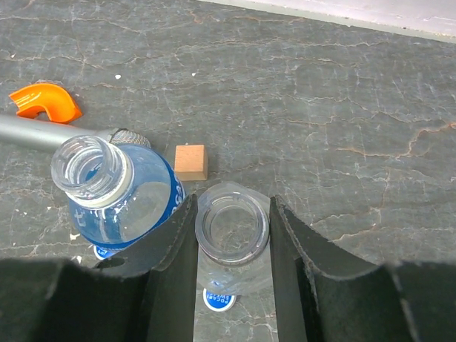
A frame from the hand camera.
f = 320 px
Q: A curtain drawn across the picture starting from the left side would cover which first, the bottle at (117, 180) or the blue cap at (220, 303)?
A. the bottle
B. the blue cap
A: A
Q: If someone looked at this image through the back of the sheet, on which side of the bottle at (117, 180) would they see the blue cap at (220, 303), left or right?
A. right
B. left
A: B
